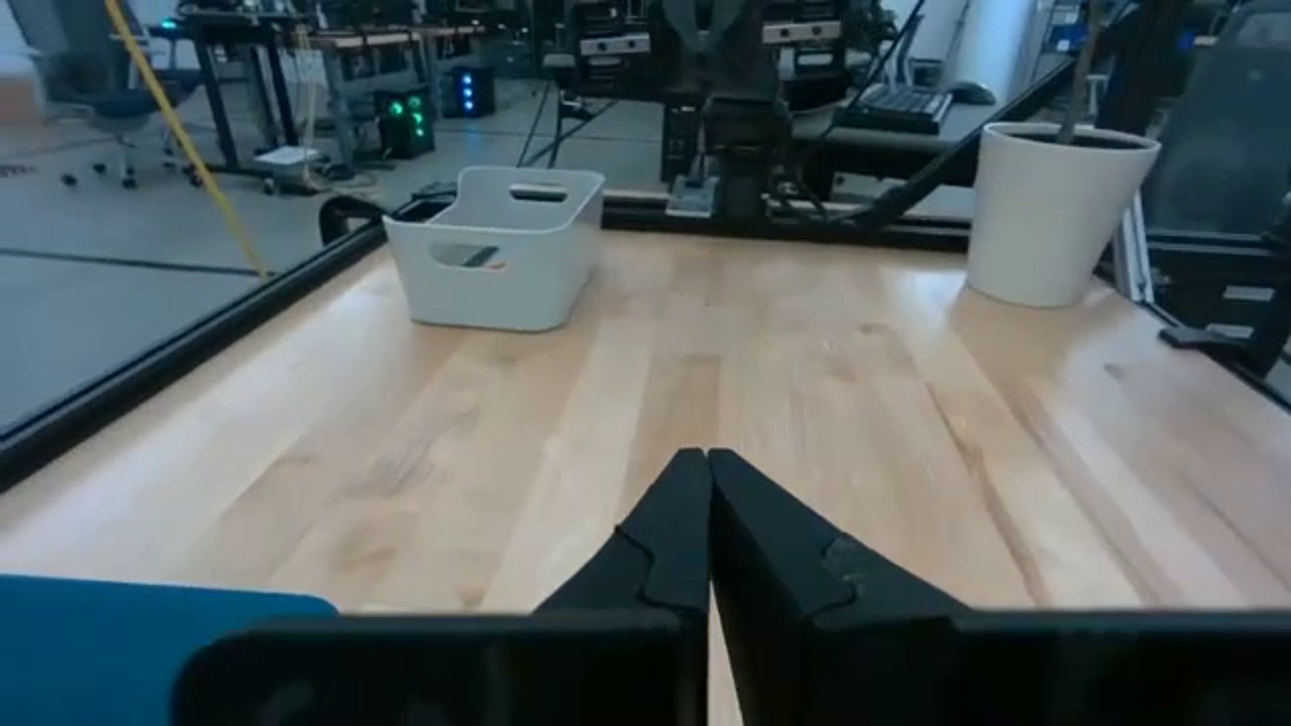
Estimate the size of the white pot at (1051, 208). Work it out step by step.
Real size ≈ 15.7 cm
Edges: (1045, 307), (1073, 127)
Size in pixels = √((1073 - 1045)² + (307 - 127)²) = 182 px
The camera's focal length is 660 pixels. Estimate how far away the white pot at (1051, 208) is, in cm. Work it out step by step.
Depth = focal length · real size / size in pixels = 660 · 15.7 / 182 = 56.9 cm
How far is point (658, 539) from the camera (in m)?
0.07
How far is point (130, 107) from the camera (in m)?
4.03
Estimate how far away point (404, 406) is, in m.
0.41
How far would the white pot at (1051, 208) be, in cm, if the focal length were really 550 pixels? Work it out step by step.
Depth = focal length · real size / size in pixels = 550 · 15.7 / 182 = 47.4 cm
